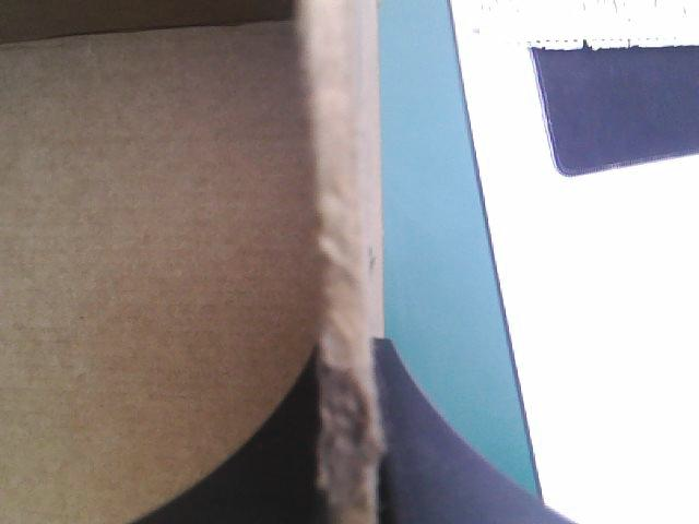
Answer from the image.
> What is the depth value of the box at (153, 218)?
around 6 in
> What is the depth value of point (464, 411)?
around 10 in
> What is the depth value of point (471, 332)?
around 10 in
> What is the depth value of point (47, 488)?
around 7 in
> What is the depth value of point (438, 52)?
around 11 in
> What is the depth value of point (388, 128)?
around 10 in
